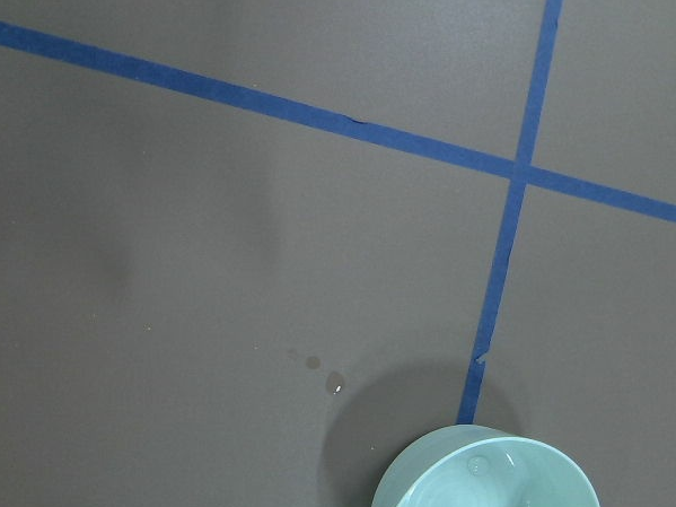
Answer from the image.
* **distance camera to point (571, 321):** 12 in
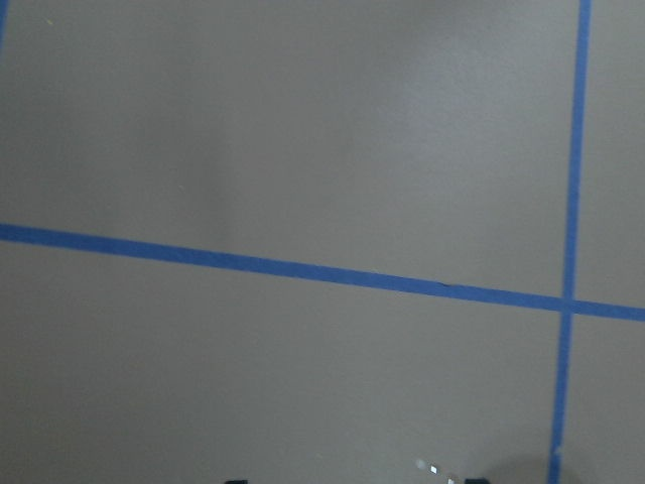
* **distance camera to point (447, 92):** 13 in
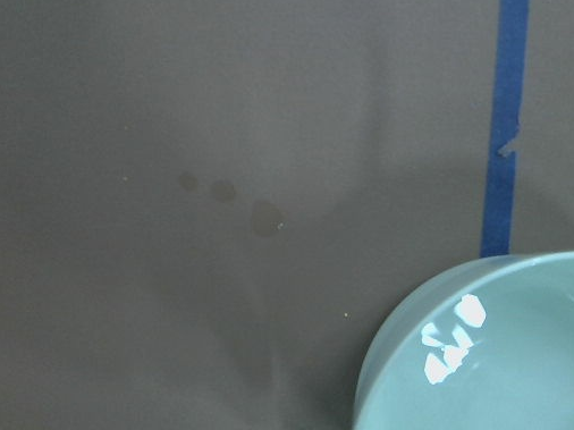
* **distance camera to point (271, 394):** 7 in
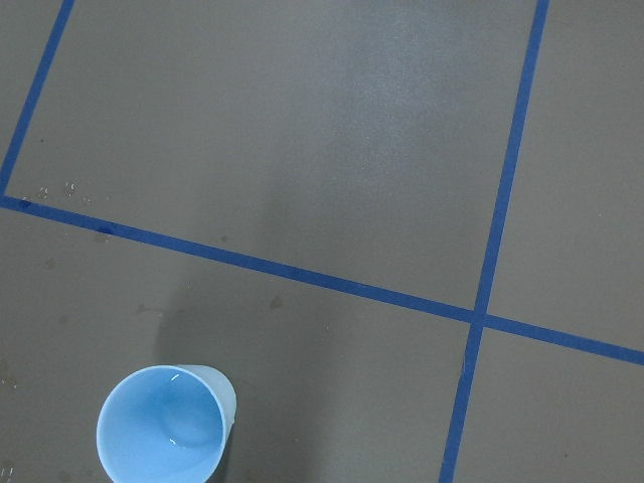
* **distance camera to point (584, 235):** 14 in
